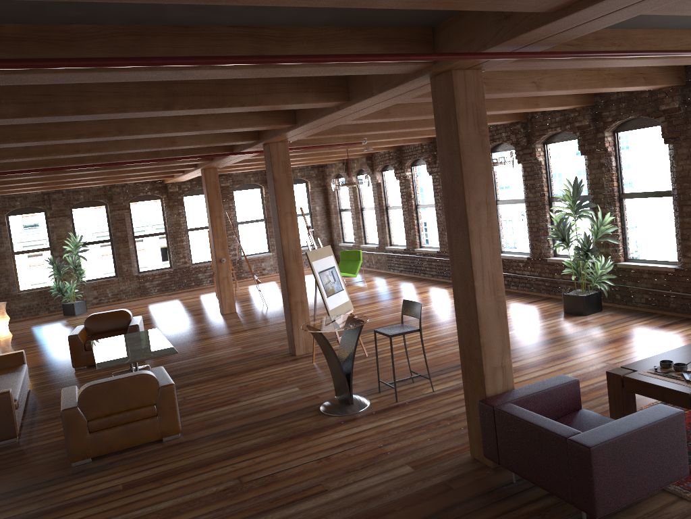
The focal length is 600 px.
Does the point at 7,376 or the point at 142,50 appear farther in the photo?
the point at 7,376

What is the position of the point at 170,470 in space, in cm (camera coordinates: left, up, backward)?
(157, -213, -534)

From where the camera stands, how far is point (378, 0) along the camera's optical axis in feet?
8.94

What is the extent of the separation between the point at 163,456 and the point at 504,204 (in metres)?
8.06

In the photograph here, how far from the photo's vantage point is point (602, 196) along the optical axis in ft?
30.3

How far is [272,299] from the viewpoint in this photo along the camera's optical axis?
13888 mm

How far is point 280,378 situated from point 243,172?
428 inches

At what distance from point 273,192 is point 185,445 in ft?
12.5

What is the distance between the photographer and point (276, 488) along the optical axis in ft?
15.7

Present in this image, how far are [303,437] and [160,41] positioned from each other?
12.6 ft

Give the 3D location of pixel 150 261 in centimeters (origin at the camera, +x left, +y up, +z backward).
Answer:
(547, -82, -1679)

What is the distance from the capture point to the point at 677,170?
8066 mm

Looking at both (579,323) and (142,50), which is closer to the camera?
(142,50)

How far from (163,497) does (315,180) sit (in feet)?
47.0

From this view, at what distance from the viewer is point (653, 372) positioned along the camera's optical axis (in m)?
4.76

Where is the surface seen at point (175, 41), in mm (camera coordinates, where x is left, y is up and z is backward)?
(1022, 1144, -3599)

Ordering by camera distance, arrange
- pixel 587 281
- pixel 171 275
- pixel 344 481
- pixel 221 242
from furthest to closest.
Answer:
pixel 171 275 > pixel 221 242 > pixel 587 281 > pixel 344 481

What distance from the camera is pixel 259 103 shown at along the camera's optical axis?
5.34 m

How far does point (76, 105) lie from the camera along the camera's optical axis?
15.4 feet

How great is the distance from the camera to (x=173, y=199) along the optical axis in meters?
16.8

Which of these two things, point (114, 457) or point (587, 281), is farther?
point (587, 281)

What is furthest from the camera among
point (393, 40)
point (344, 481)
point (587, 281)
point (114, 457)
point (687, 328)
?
point (587, 281)

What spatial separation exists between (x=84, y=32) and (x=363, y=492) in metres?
3.68
